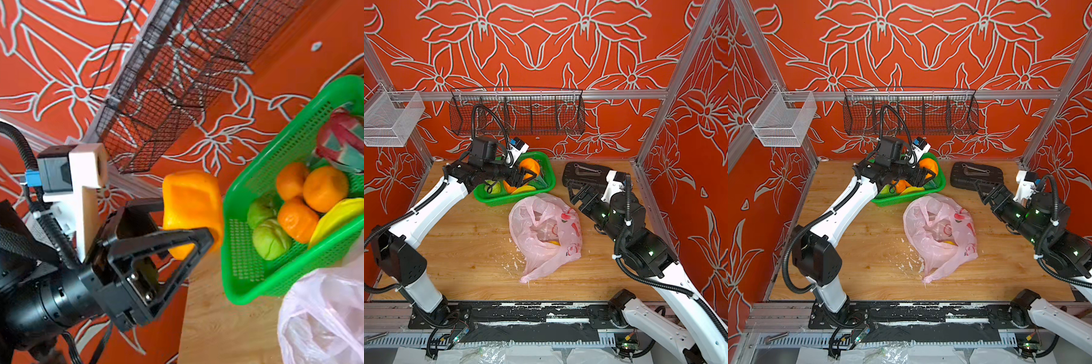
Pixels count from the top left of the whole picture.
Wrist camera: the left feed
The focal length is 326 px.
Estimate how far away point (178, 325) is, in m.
0.898
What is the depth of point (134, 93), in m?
0.707
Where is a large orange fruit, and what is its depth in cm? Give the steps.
Pixel: (191, 199)
Edge pixels: (163, 211), (221, 210)
Apparent span = sqrt((221 - 163)^2 + (211 - 210)^2) = 58 px
Real span ≈ 4.7 cm
Depth = focal length * real span / apparent span = 326 * 4.7 / 58 = 26.4 cm
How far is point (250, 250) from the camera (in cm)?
66.7
